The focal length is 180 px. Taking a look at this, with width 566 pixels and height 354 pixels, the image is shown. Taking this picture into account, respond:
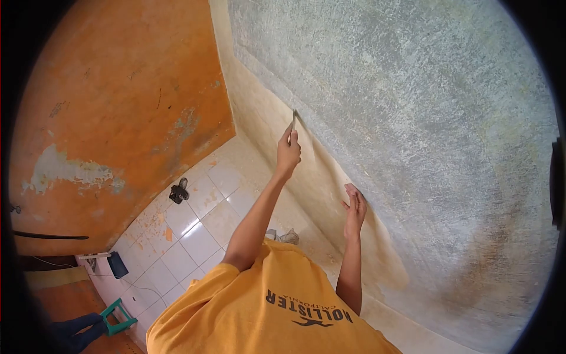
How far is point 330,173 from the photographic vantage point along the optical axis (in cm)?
64.3

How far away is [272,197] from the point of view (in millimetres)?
449

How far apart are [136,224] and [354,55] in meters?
2.13

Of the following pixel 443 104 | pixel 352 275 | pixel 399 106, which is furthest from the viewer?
pixel 352 275

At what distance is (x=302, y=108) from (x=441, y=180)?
409 mm

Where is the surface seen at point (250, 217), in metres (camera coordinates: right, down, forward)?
(-0.087, 0.080, 0.424)

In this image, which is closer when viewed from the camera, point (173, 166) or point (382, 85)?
point (382, 85)

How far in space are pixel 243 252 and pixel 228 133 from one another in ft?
4.33

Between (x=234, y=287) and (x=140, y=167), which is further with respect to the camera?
(x=140, y=167)

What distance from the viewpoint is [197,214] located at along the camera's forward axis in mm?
1474

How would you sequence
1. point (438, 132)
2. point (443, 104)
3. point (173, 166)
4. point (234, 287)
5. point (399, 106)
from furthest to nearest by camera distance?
point (173, 166) > point (234, 287) > point (399, 106) > point (438, 132) > point (443, 104)

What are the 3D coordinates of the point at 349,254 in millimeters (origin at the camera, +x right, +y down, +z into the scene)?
(173, 198, 458)

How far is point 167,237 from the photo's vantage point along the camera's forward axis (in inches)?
55.03

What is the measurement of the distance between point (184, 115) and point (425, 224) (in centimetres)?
123.6

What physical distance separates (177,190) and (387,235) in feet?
5.43

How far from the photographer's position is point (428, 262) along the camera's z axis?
38.5 centimetres

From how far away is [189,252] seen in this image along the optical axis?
139.4 centimetres

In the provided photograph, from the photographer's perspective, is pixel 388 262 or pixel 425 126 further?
pixel 388 262

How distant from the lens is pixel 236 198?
1541mm

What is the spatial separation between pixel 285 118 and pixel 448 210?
0.58 m

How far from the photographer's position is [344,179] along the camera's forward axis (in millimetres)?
572

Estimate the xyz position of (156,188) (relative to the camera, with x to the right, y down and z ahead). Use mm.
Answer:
(-1198, 42, 1342)

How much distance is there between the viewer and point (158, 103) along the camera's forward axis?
69.1 centimetres
